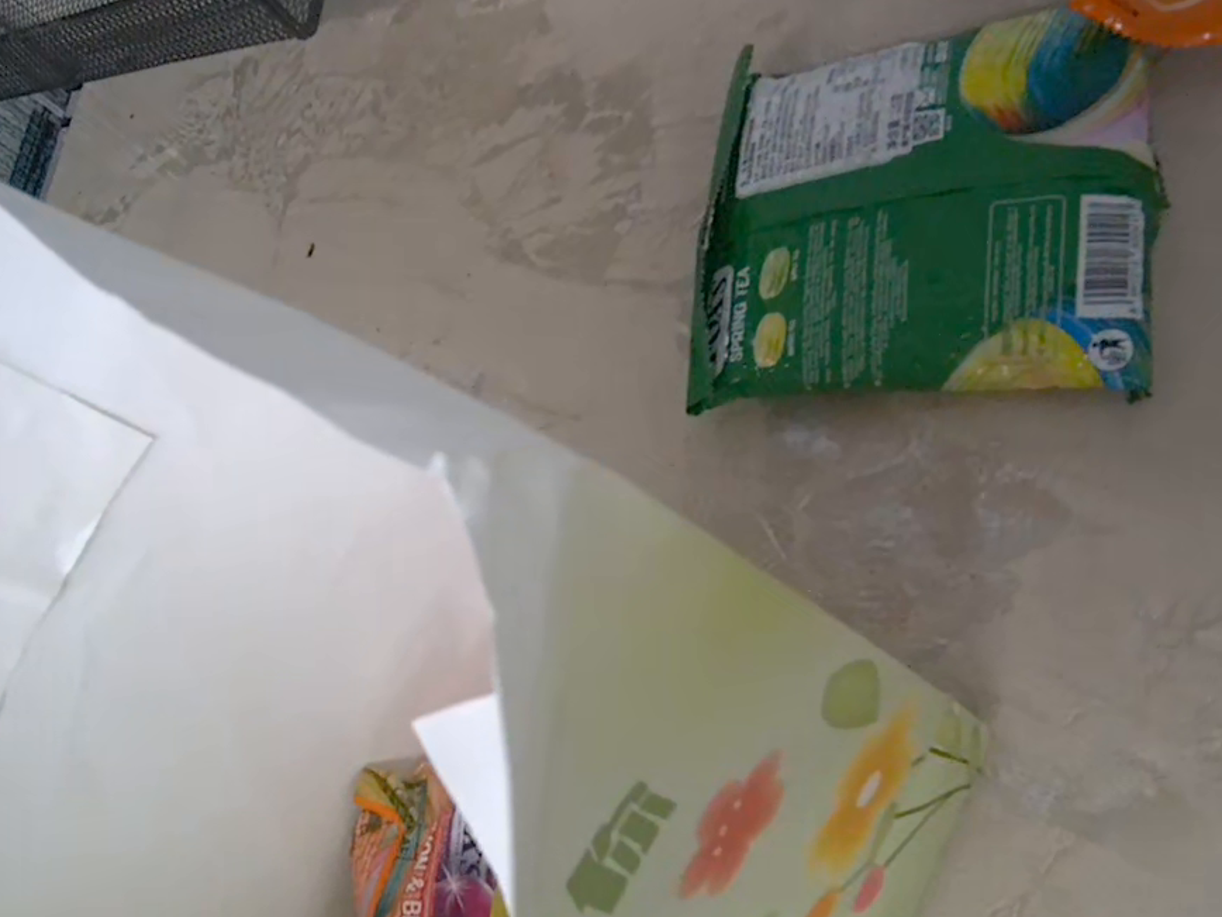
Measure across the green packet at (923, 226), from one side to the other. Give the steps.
Real size: about 12.0 cm
Edge pixels: (918, 42), (928, 388)
Apparent size = sqrt((928 - 918)^2 + (388 - 42)^2) = 346 px
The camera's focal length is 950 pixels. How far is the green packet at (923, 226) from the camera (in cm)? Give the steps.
Distance = focal length * real size / apparent size = 950 * 12.0 / 346 = 32.9 cm
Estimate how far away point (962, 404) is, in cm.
32.3
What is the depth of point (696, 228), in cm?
39.5
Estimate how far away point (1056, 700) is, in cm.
28.7
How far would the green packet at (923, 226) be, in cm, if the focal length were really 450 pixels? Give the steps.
Distance = focal length * real size / apparent size = 450 * 12.0 / 346 = 15.6 cm
